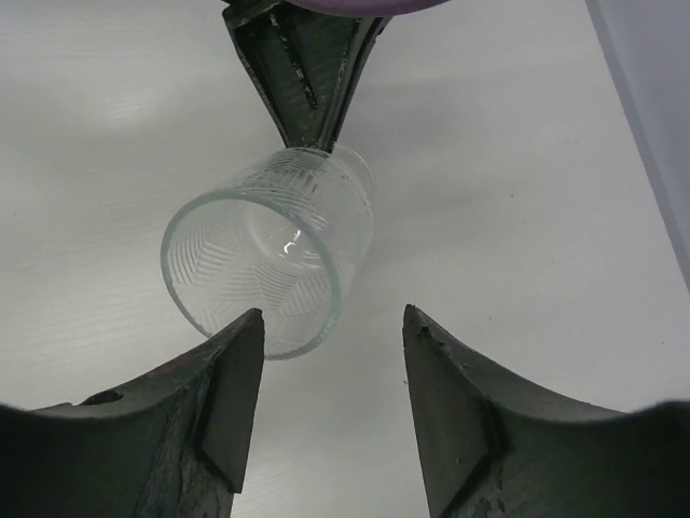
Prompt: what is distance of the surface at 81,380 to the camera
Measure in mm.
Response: 288 mm

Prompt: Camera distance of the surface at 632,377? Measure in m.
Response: 0.381 m

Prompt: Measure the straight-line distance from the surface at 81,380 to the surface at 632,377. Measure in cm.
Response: 45.4 cm

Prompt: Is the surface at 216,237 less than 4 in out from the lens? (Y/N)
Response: N

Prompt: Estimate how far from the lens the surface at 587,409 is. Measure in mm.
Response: 68 mm

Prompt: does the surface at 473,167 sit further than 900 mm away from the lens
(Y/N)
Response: N

